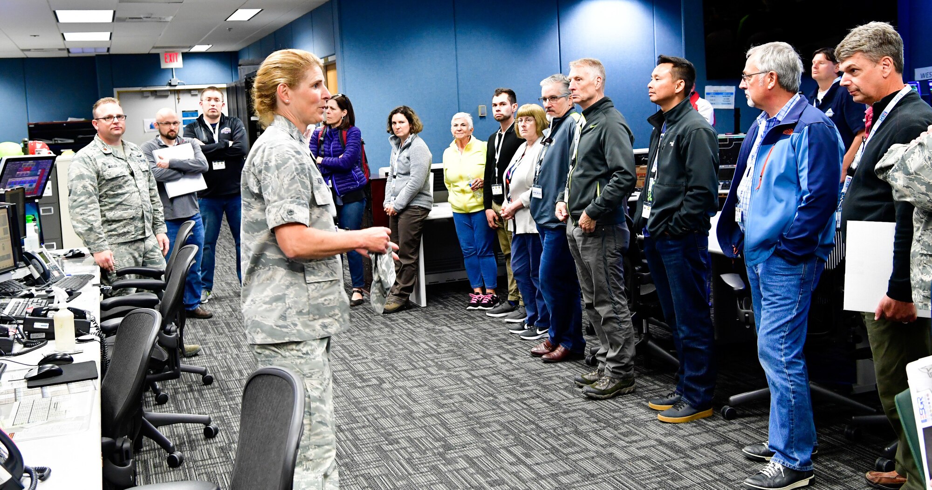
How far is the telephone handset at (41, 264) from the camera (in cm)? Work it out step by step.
Opposite edges: (34, 250), (52, 283)
Actual span: about 18.0 cm
Span in pixels = sqrt((52 - 34)^2 + (283 - 250)^2) = 38 px
Focal length: about 760 px
Depth = focal length * actual span / span in pixels = 760 * 18.0 / 38 = 360.0 cm
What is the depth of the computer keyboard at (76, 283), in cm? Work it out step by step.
Opposite edges: (52, 286), (94, 276)
Actual span: about 20.0 cm
Span in pixels = sqrt((94 - 52)^2 + (286 - 276)^2) = 43 px
Depth = focal length * actual span / span in pixels = 760 * 20.0 / 43 = 353.5 cm
